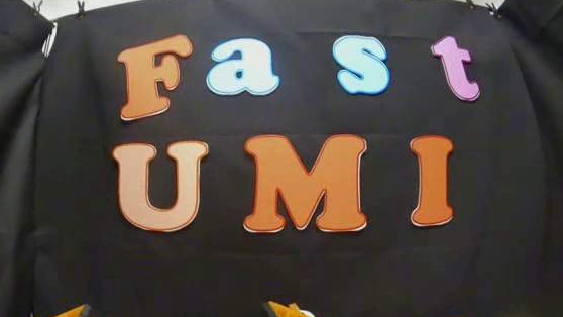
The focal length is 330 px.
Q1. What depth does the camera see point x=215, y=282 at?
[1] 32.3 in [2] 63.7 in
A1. [1]

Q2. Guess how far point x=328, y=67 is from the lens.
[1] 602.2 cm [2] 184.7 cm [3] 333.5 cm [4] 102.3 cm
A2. [4]

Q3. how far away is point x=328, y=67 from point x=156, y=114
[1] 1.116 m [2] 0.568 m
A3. [2]

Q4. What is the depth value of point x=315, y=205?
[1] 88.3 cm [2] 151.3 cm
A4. [1]

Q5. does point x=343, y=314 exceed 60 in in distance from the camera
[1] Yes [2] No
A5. [2]

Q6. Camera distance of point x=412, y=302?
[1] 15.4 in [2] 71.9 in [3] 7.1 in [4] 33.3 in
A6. [4]

